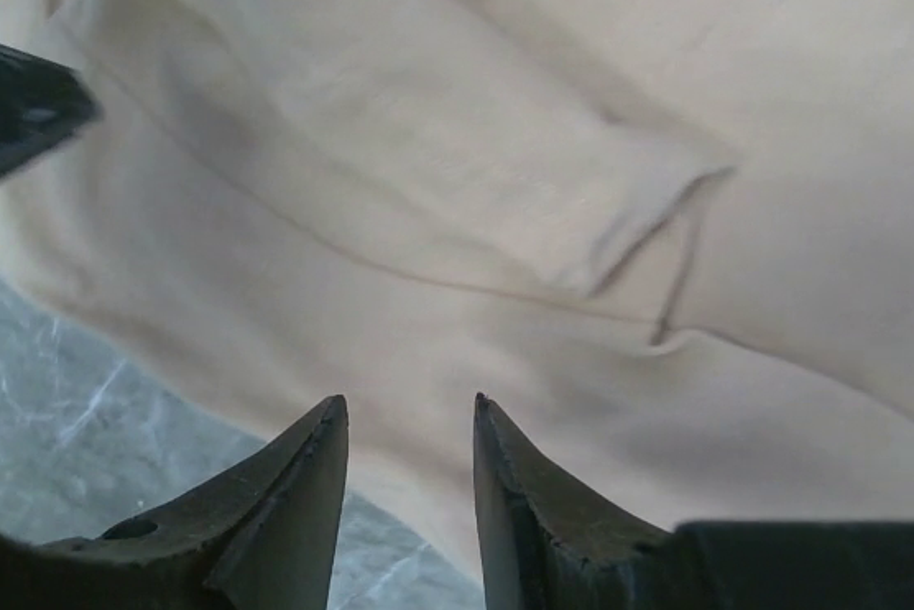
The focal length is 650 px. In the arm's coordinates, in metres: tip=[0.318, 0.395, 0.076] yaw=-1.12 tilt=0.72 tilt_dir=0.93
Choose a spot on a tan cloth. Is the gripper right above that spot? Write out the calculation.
Tan cloth: pixel (612, 188)
Where the gripper would land: (485, 351)
Error right in the picture ≈ 0.035 m
Error up in the picture ≈ 0.050 m
Picture right, in the arm's axes = (cos(yaw), sin(yaw)) = (cos(-1.12), sin(-1.12)) = (0.436, -0.900)
Picture up, in the arm's axes = (-sin(yaw), cos(yaw)) = (0.900, 0.436)
Move = error right · picture right + error up · picture up = 0.035 · (0.436, -0.900) + 0.050 · (0.900, 0.436) = (0.060, -0.010) m
Target = tip + move = (0.318, 0.395) + (0.060, -0.010) = (0.378, 0.385) m
Length of the move = √(0.060² + (-0.010)²) = 0.061 m
Lined up (within 0.02 m)? 0.061 ≥ 0.02, so no
